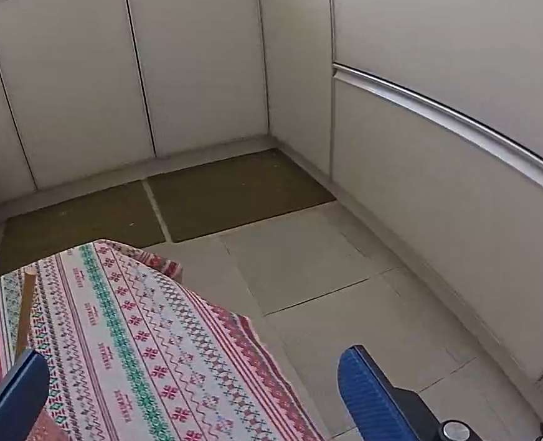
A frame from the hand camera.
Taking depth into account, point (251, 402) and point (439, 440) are 0.30 meters apart.
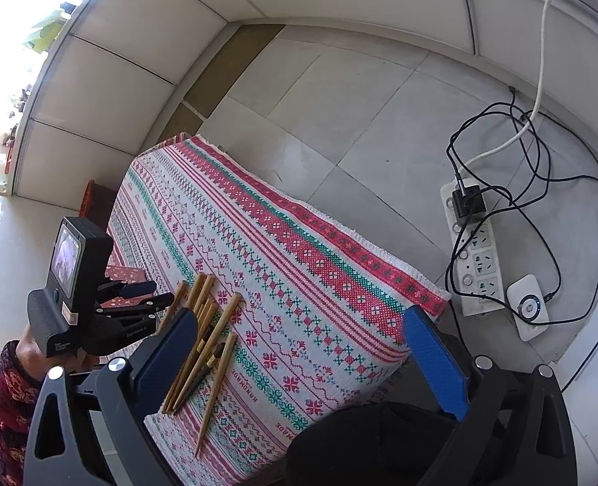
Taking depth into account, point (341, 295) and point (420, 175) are 0.33 meters apart.
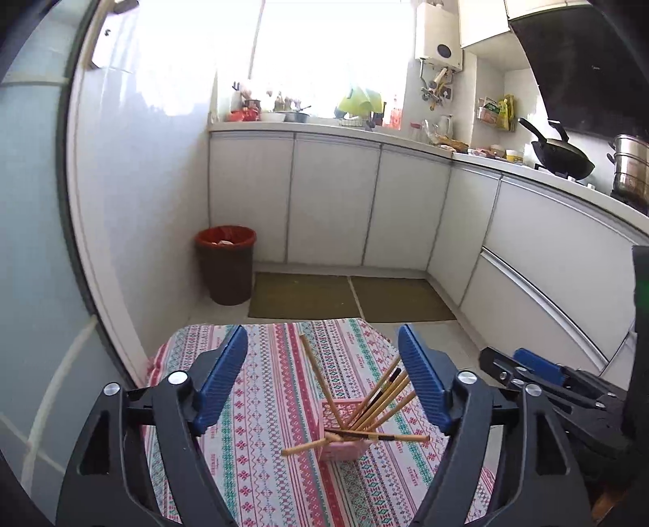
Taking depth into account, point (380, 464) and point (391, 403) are 0.14 meters apart.
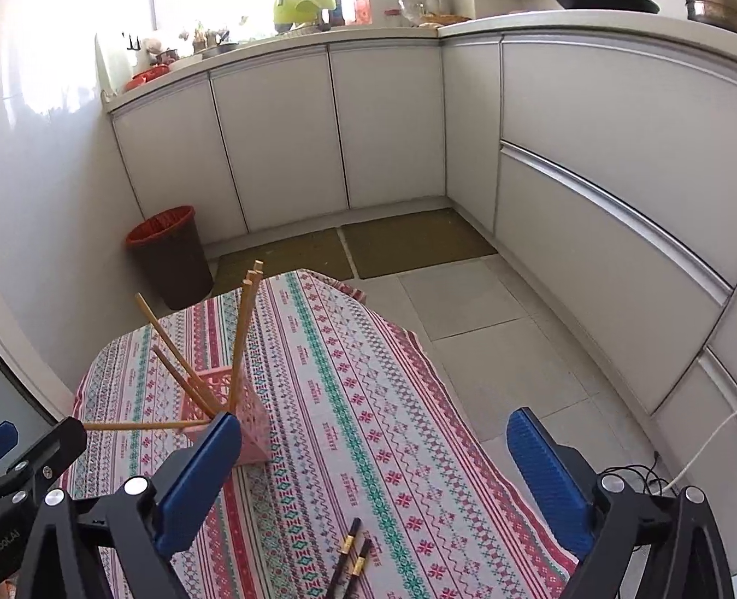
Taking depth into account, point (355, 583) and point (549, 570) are 0.19 meters apart.
